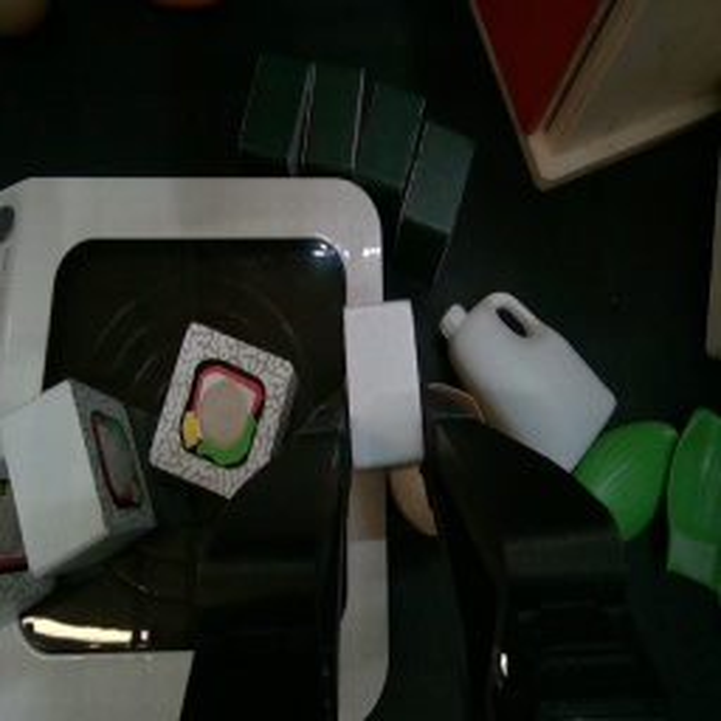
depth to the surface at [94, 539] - 0.115 metres
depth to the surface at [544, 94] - 0.188 metres
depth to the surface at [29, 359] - 0.152 metres
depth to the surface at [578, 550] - 0.071 metres
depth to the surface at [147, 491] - 0.144 metres
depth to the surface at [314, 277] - 0.165 metres
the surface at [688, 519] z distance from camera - 0.176 metres
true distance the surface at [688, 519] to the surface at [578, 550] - 0.145 metres
